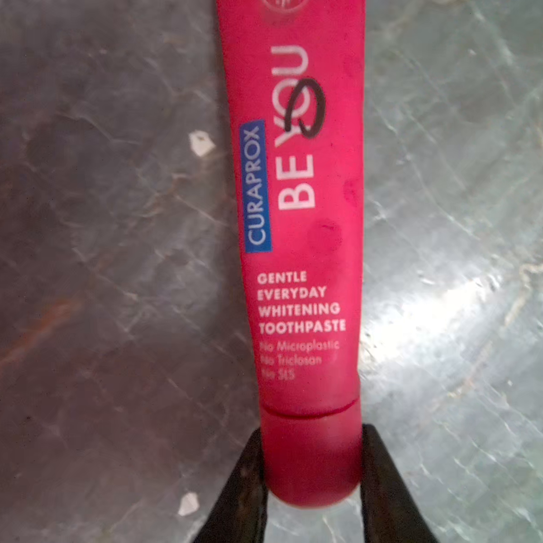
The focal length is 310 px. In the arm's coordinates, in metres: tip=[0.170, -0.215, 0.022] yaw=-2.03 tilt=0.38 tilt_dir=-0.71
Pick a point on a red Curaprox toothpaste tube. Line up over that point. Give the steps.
Red Curaprox toothpaste tube: at (301, 235)
Going straight down, the gripper lands at: (314, 441)
Gap right in the image ~ -0.004 m
Gap up in the image ~ 0.059 m
Image right, in the arm's axes = (cos(yaw), sin(yaw)) = (cos(-2.03), sin(-2.03)) = (-0.443, -0.896)
Image up, in the arm's axes = (-sin(yaw), cos(yaw)) = (0.896, -0.443)
Move = gap right * image right + gap up * image up = -0.004 * (-0.443, -0.896) + 0.059 * (0.896, -0.443) = (0.055, -0.023) m
New position = tip + move = (0.170, -0.215) + (0.055, -0.023) = (0.225, -0.238) m
Distance to move = sqrt(0.055**2 + (-0.023)**2) = 0.060 m
Already lined up (within 0.02 m)? 0.060 >= 0.02, so no
